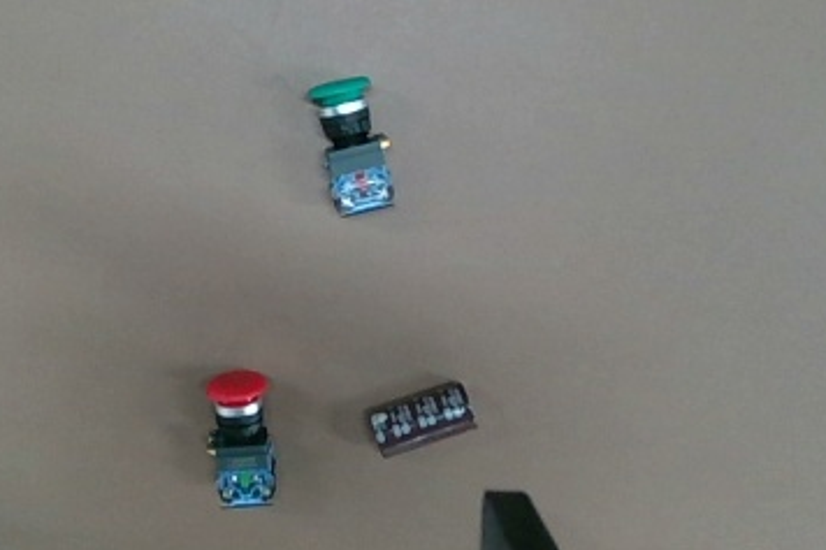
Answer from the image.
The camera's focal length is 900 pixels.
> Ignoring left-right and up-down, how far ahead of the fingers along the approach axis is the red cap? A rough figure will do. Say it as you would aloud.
Thirty-seven centimetres
